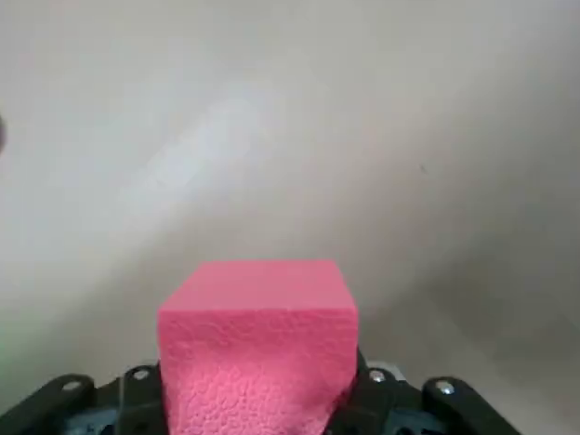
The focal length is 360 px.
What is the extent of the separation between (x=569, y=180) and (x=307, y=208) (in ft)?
0.749

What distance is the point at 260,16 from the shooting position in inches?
13.21

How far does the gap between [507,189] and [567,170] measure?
4.8cm

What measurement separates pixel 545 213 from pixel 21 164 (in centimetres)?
53.8

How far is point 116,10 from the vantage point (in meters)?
0.360

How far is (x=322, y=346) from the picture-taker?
10.6 cm

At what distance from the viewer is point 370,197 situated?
340 mm

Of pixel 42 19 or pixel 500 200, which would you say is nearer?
pixel 500 200

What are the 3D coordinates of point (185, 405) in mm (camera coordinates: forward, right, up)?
(107, -31, -57)

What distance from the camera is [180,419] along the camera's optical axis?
0.107 m

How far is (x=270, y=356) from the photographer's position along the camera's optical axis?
0.351ft

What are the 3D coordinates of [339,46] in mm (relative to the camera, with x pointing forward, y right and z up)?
(327, 45, 155)

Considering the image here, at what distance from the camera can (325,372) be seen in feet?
0.349

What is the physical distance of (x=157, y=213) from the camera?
0.382 meters

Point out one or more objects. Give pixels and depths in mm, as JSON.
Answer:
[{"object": "pink-red block", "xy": [259, 346], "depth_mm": 107}]

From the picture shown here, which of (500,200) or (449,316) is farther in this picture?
(449,316)

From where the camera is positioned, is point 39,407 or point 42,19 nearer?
point 39,407

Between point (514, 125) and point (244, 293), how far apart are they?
0.300m
